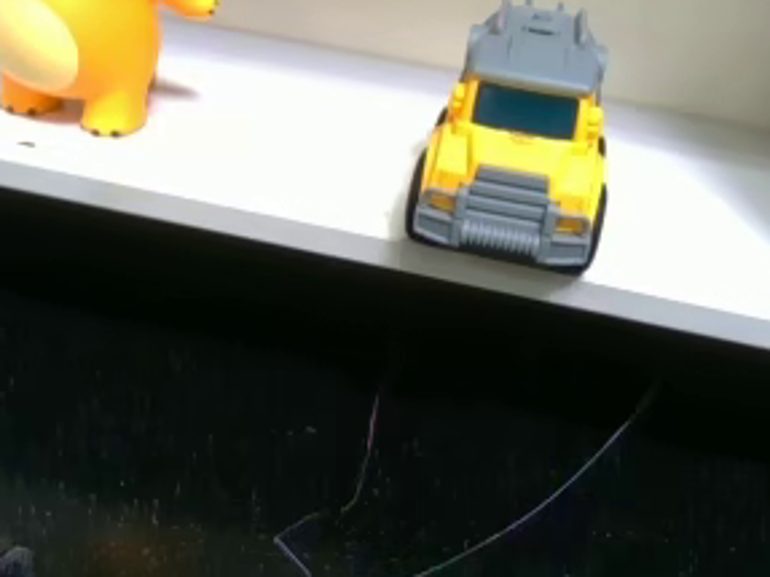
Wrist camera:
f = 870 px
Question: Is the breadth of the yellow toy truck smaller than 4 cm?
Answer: No.

